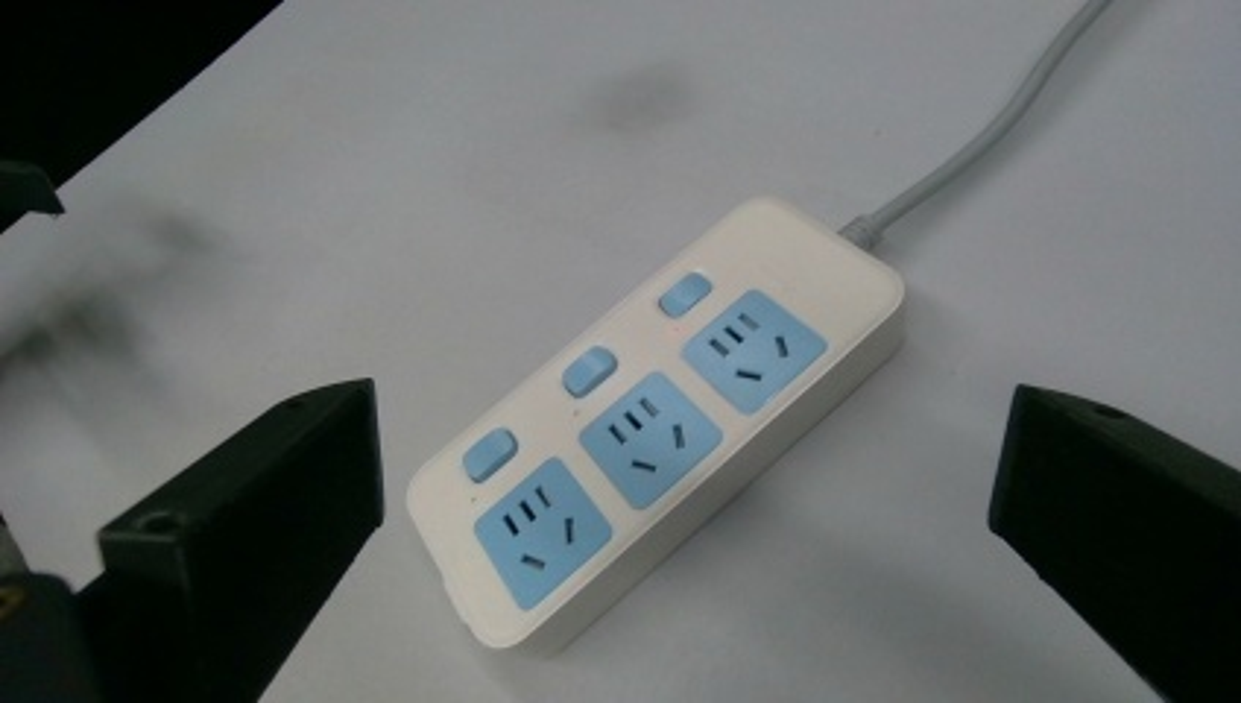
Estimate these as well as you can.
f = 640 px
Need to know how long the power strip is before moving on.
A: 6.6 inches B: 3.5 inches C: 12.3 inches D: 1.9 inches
A: 6.6 inches
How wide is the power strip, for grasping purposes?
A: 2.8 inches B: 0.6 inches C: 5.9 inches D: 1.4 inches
A: 2.8 inches
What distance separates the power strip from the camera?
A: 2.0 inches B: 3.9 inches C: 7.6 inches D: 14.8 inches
C: 7.6 inches
